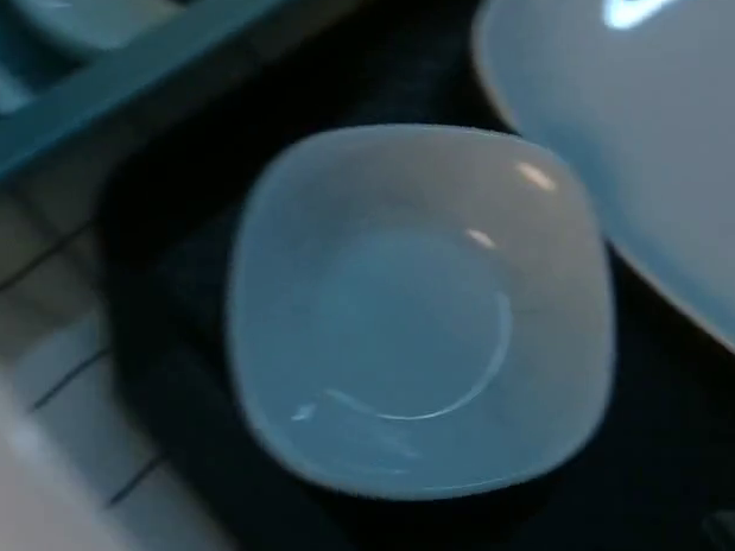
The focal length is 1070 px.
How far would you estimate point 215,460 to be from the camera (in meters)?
0.340

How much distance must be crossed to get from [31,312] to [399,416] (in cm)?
12.3

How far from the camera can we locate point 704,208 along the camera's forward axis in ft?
1.327

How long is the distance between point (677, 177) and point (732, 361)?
7.3 centimetres

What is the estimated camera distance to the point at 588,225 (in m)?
0.380

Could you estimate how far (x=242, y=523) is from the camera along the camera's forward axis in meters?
0.335

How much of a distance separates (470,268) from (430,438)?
0.218ft

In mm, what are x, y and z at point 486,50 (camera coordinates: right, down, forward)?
(45, -86, 411)

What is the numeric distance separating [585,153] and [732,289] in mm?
73

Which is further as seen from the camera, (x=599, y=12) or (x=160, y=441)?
(x=599, y=12)

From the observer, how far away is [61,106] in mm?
293

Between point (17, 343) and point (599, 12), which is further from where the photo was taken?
point (599, 12)

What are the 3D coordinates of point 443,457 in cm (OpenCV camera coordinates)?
(2.5, 5.9, 34.5)

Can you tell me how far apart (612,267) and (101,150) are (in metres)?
0.186

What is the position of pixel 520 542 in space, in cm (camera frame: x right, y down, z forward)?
(5.1, 8.8, 35.1)

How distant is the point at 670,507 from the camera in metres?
0.364

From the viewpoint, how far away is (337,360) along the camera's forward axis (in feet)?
1.159

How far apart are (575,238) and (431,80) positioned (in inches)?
3.21

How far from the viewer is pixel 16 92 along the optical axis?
370mm

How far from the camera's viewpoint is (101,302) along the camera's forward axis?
1.157ft
